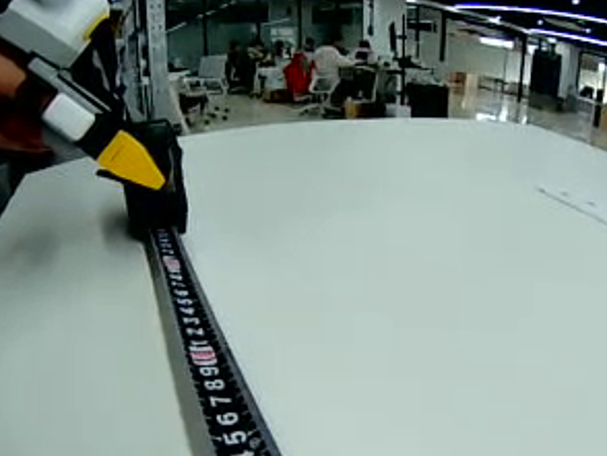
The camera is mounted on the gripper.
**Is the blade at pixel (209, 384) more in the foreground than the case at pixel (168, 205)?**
yes

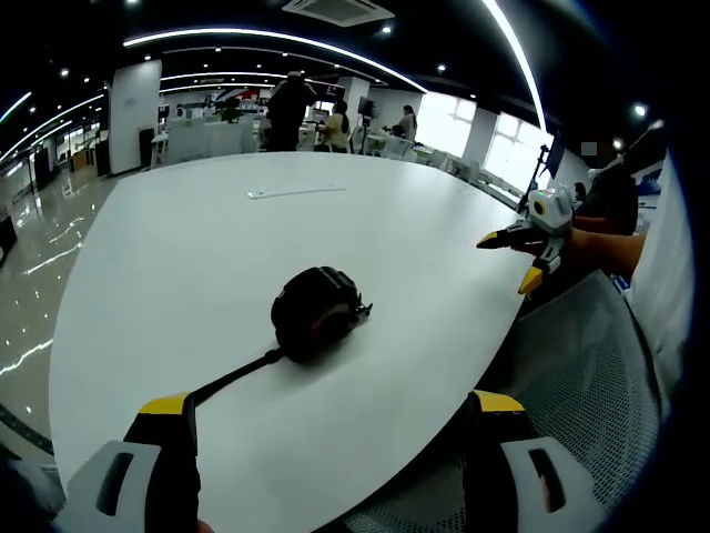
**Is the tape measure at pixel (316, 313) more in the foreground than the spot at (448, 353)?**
yes

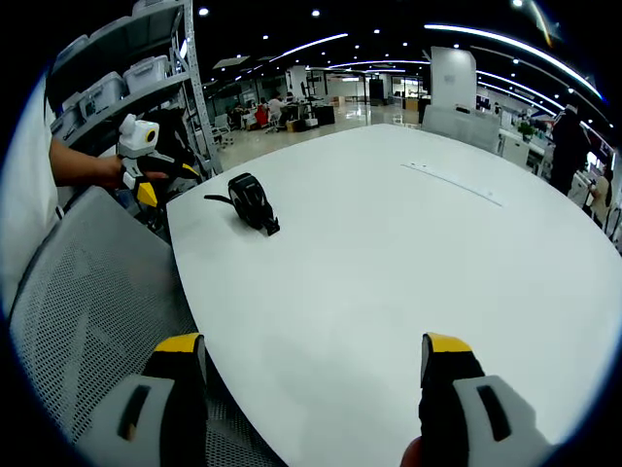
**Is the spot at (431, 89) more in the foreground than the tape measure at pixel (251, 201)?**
no

